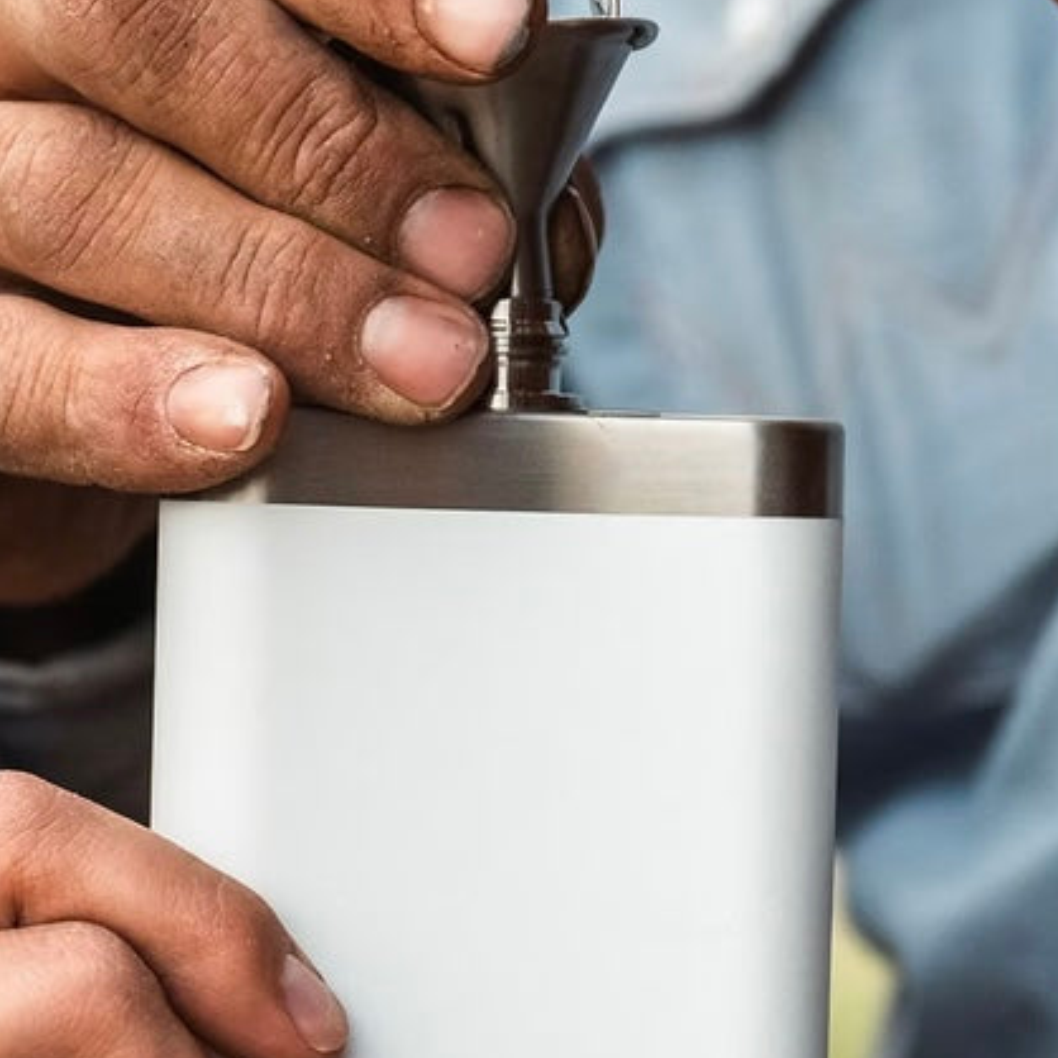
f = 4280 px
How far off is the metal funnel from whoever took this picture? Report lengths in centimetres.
54.7 cm

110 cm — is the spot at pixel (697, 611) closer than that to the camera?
yes

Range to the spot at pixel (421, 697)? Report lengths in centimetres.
52.5 cm

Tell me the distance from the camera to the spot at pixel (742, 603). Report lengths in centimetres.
52.1 cm

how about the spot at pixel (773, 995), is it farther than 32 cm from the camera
yes

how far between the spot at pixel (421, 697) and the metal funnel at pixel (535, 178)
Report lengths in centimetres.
7.1 cm

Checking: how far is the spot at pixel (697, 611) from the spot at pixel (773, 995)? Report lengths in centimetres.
4.8 cm

